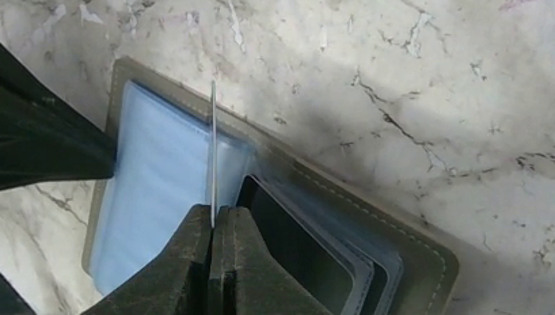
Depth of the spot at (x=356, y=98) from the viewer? 0.174 metres
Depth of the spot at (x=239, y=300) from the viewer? 0.084 metres
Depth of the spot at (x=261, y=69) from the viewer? 0.195 metres
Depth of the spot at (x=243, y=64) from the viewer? 0.199 metres
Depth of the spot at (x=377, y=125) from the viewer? 0.170 metres
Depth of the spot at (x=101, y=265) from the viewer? 0.256 metres
